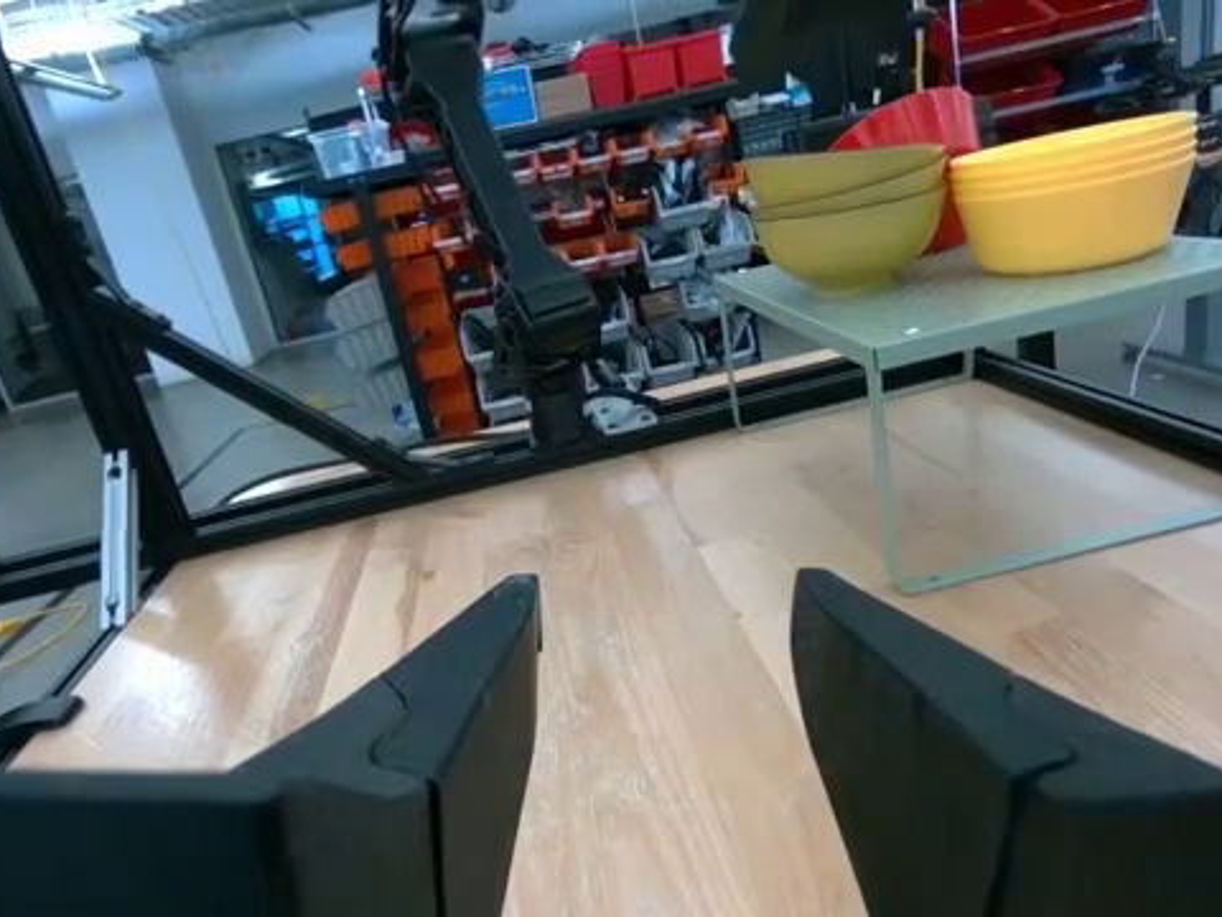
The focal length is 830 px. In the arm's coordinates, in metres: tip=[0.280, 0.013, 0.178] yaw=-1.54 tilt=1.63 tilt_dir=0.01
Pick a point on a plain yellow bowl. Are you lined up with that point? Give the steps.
Plain yellow bowl: at (843, 250)
Where the gripper would land, going straight down: below the picture
Gap right in the picture ≈ 0.147 m
Gap up in the picture ≈ 0.394 m
Picture right, in the arm's axes = (cos(yaw), sin(yaw)) = (cos(-1.54), sin(-1.54)) = (0.031, -1.000)
Picture up, in the arm's axes = (-sin(yaw), cos(yaw)) = (1.000, 0.031)
Move = gap right · picture right + gap up · picture up = 0.147 · (0.031, -1.000) + 0.394 · (1.000, 0.031) = (0.399, -0.135) m
New position = tip + move = (0.280, 0.013) + (0.399, -0.135) = (0.679, -0.122) m
Length of the move = √(0.399² + (-0.135)²) = 0.421 m
Lined up (within 0.02 m)? 0.421 ≥ 0.02, so no
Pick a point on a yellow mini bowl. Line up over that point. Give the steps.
Yellow mini bowl: at (1093, 143)
Where the gripper would land, going straight down: below the picture
Gap right in the picture ≈ 0.252 m
Gap up in the picture ≈ 0.322 m
Picture right, in the arm's axes = (cos(yaw), sin(yaw)) = (cos(-1.54), sin(-1.54)) = (0.031, -1.000)
Picture up, in the arm's axes = (-sin(yaw), cos(yaw)) = (1.000, 0.031)
Move = gap right · picture right + gap up · picture up = 0.252 · (0.031, -1.000) + 0.322 · (1.000, 0.031) = (0.330, -0.242) m
New position = tip + move = (0.280, 0.013) + (0.330, -0.242) = (0.610, -0.229) m
Length of the move = √(0.330² + (-0.242)²) = 0.409 m
Lined up already (within 0.02 m)? 0.409 ≥ 0.02, so no
